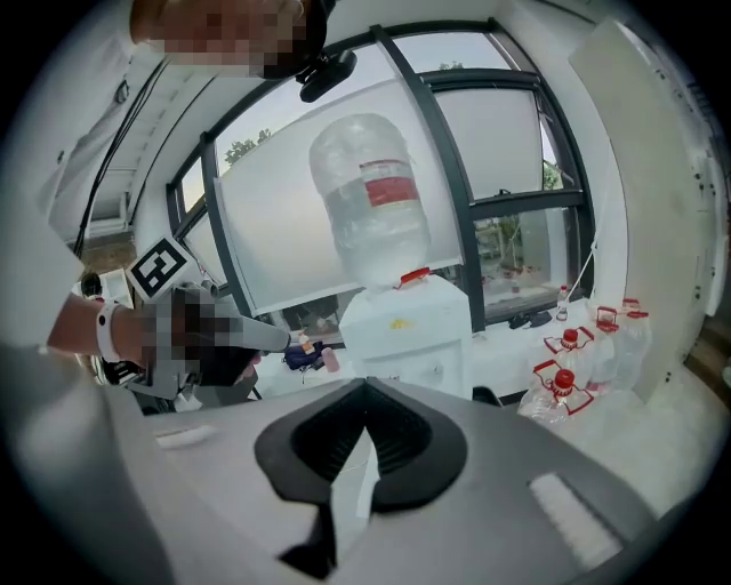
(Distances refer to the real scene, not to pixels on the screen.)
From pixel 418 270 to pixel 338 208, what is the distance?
9.40 inches

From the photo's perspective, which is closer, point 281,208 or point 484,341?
point 484,341

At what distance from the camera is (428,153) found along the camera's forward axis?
0.74m

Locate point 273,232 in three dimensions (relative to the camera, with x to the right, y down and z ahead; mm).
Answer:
(-622, -418, 1079)

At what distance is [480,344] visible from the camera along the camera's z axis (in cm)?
78.3

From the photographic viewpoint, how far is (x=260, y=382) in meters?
1.10

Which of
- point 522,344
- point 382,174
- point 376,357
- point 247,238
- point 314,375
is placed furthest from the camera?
point 247,238

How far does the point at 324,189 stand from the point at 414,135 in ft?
2.55

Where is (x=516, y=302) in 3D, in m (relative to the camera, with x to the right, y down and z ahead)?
(1.016, 0.060, 0.933)

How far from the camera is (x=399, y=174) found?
12.97 inches

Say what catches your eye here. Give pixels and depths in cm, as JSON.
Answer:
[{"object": "dispenser", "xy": [407, 331], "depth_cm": 36.0}]

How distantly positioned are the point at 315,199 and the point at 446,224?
0.76 m

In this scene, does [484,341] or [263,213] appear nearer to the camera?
[484,341]

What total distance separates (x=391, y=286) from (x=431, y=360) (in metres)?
0.22

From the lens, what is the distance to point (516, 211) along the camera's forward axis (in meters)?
0.68

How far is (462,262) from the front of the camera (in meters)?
0.86

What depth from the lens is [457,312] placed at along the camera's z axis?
339mm

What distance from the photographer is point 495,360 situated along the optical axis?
671mm
